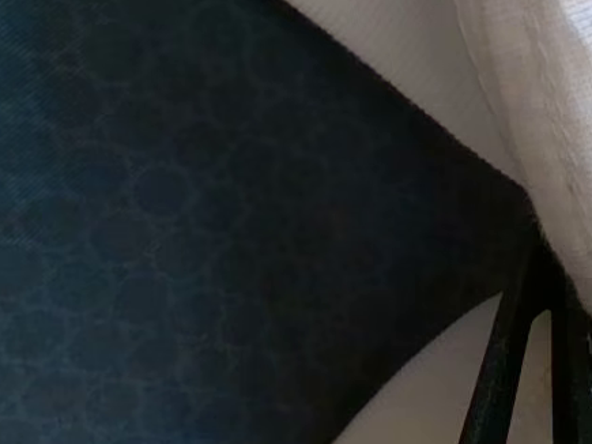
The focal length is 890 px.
Prompt: By what amount is the spot at (441, 229) deeper than the spot at (131, 183)? Answer in a sentence.
Response: Depth difference is 0.022 metres.

Prompt: What's the camera depth reading for the spot at (240, 312)? Answer in a sentence.
Response: It's roughly 0.133 metres from the lens.

Prompt: How far is the spot at (146, 425) from me, looking through this camera? Answer in a sentence.
Response: I'd estimate 0.133 metres.

